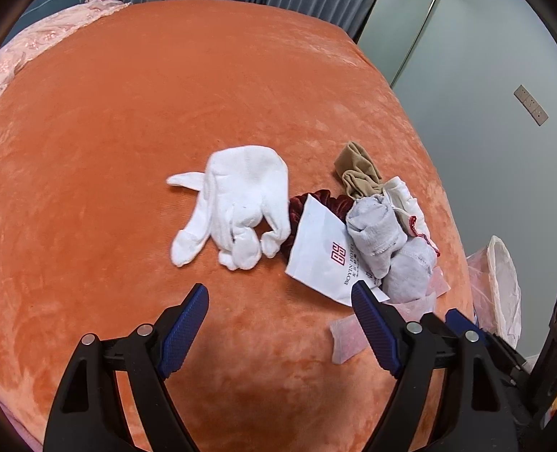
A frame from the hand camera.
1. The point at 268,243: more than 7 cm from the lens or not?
yep
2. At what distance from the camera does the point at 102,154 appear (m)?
about 0.180 m
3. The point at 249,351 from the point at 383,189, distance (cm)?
about 19.6 cm
